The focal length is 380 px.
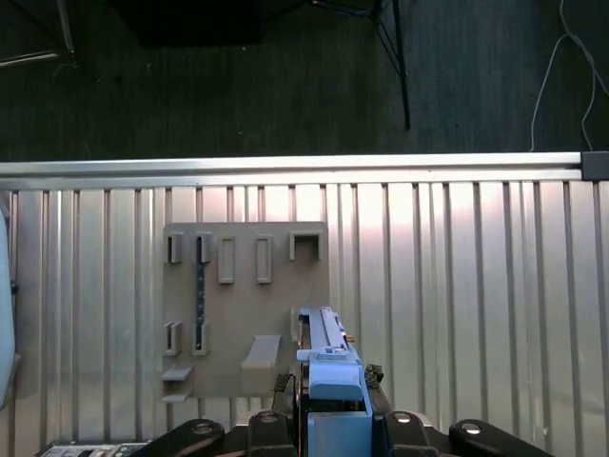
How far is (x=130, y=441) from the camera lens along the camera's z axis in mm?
463

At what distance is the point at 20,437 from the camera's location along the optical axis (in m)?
0.466

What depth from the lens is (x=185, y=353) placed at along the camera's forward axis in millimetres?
460

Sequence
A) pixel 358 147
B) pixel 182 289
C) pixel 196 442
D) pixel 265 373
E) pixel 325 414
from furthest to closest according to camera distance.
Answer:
pixel 358 147 → pixel 182 289 → pixel 265 373 → pixel 325 414 → pixel 196 442

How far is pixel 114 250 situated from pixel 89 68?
1164 mm

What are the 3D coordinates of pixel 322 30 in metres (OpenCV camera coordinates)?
(0.062, -0.719, 1.333)

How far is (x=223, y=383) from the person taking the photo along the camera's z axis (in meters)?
0.463

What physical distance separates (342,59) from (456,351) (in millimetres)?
1148

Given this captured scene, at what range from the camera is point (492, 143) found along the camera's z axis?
1.325 m

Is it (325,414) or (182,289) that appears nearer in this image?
(325,414)

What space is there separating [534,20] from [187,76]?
1269mm

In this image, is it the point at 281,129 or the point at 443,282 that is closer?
the point at 443,282

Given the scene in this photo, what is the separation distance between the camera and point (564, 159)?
485 millimetres

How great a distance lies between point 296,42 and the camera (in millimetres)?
1331

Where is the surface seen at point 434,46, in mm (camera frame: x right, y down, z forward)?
(466, -670, 1340)

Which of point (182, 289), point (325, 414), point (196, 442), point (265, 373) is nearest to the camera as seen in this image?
point (196, 442)

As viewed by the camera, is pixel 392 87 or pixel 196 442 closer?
pixel 196 442

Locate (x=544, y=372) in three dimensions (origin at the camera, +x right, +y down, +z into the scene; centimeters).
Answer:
(30.7, 17.8, 47.5)

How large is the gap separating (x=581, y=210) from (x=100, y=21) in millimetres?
1563

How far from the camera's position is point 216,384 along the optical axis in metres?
0.463

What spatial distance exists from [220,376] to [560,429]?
1.430 feet

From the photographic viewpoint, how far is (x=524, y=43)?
4.429 feet

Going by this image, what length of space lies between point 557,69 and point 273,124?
1048 millimetres
